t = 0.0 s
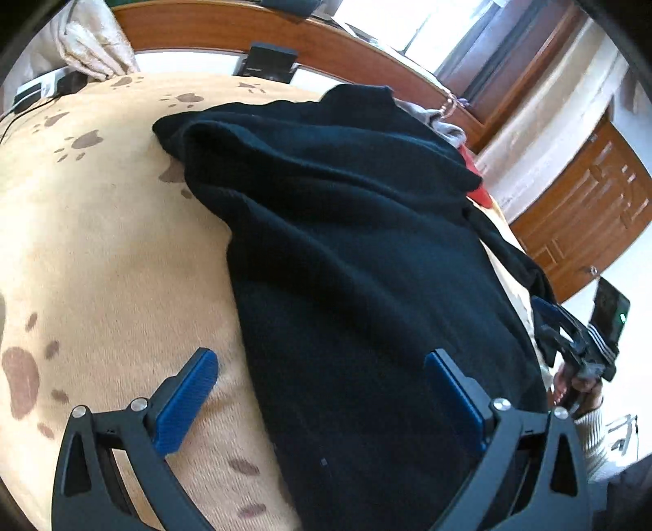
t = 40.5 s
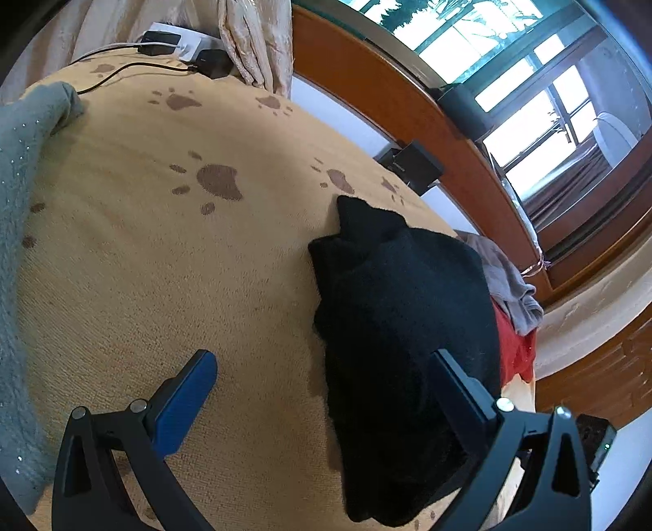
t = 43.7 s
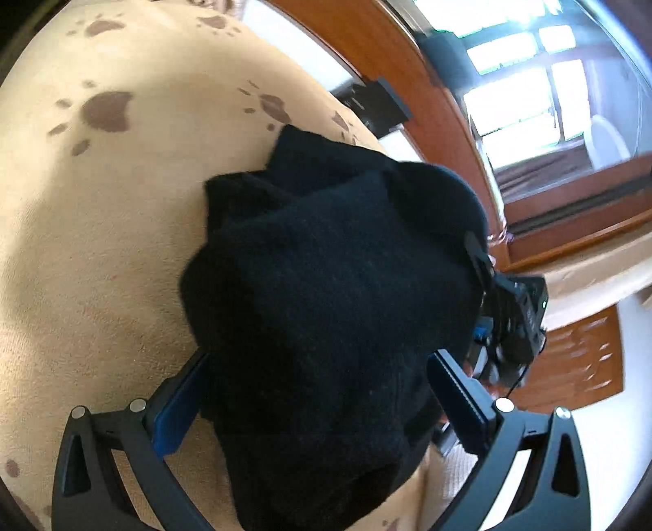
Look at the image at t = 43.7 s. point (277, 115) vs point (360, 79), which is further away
point (360, 79)
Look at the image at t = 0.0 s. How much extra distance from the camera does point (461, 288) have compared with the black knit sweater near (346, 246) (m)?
Point (461, 288) sits 0.040 m further back.
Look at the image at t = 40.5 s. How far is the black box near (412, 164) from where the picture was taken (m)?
0.401 m, roughly.
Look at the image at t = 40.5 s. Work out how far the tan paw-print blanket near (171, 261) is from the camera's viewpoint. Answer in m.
Looks like 0.124 m.
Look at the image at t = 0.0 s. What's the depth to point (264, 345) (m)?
Approximately 0.121 m.
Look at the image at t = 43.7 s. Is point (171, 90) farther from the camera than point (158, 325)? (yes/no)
yes
